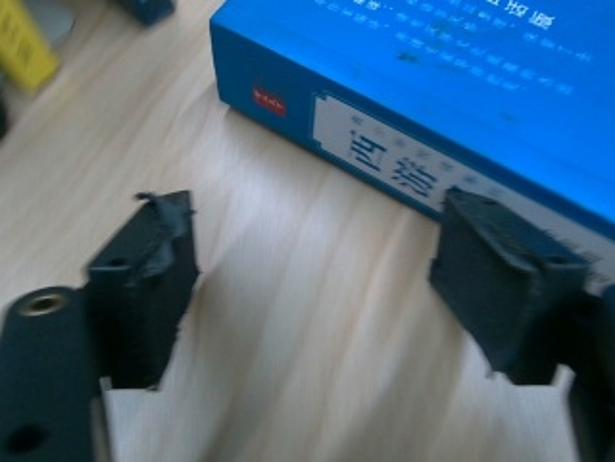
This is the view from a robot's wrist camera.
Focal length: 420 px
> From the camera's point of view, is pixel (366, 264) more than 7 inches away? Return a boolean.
False
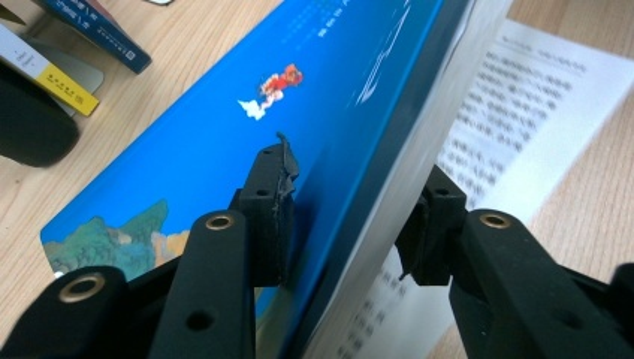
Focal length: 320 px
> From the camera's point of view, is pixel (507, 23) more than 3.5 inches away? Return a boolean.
True
